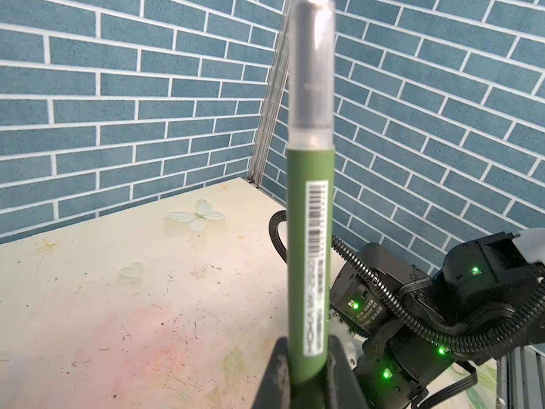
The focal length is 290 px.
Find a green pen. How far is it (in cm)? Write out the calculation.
Location: (309, 81)
Endpoints: (287, 159), (333, 159)
Apparent size = 333 - 287 = 46 px
Real size ≈ 1.1 cm
Depth = focal length × real size / apparent size = 290 × 1.1 / 46 = 6.9 cm
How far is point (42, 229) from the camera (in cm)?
49.2
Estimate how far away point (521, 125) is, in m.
0.536
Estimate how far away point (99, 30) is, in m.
0.437
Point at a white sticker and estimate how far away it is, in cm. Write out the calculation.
Location: (315, 187)
Endpoints: (314, 356), (316, 181)
Apparent size = √((316 - 314)² + (356 - 181)²) = 175 px
Real size ≈ 4.4 cm
Depth = focal length × real size / apparent size = 290 × 4.4 / 175 = 7.3 cm
